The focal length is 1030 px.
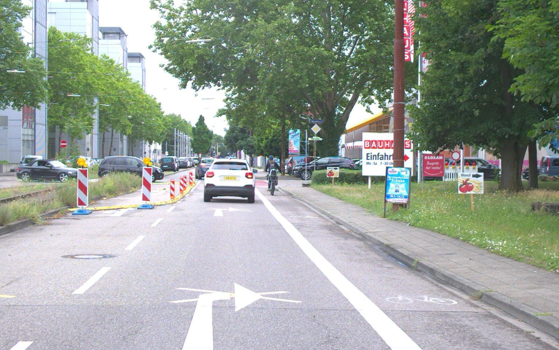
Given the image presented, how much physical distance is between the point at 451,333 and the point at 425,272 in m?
6.06

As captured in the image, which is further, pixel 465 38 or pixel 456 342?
pixel 465 38

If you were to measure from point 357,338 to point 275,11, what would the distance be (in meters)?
66.0

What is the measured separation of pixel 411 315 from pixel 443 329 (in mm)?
869

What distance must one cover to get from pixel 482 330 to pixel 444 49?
104ft

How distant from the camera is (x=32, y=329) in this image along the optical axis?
31.2 ft

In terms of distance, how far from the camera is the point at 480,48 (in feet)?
138

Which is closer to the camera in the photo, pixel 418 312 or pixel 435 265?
pixel 418 312

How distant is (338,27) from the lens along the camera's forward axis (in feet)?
228

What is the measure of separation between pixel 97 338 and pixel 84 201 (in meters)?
19.8

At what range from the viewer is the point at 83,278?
535 inches

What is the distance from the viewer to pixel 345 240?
2117 cm

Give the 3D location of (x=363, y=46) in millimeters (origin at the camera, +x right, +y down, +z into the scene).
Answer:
(6131, -9318, 75343)

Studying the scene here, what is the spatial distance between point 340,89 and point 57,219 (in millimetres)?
51887

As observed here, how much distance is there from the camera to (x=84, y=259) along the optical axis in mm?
16333

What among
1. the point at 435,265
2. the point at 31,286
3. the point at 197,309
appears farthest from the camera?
the point at 435,265

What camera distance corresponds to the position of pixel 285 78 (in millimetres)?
70116

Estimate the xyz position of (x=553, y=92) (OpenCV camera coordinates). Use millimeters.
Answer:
(5524, -1659, 20844)

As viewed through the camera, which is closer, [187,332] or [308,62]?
[187,332]

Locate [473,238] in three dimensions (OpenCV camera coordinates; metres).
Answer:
(3.49, 1.13, 18.56)

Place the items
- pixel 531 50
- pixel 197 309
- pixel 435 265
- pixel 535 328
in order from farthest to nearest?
1. pixel 531 50
2. pixel 435 265
3. pixel 197 309
4. pixel 535 328

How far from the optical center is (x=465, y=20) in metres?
38.4

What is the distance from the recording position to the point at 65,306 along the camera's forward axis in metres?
10.9
